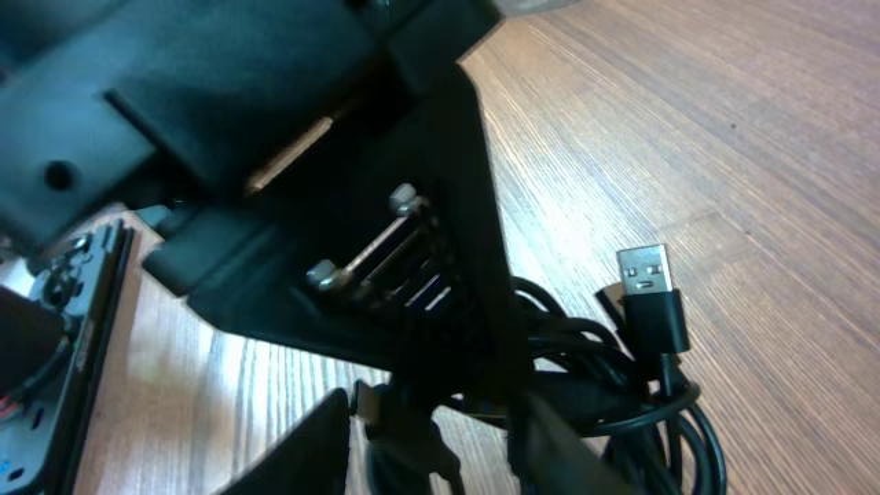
Prompt: The USB plug at column 644, row 275, left of the hand or right of it?
Response: Right

Prompt: To have my jaws aim straight at the USB plug at column 644, row 275, which way in my camera view: up or down?
Response: Up

Prompt: Where along the depth axis is the USB plug at column 644, row 275, counting from the camera, in centimetres?
Response: 11.5cm

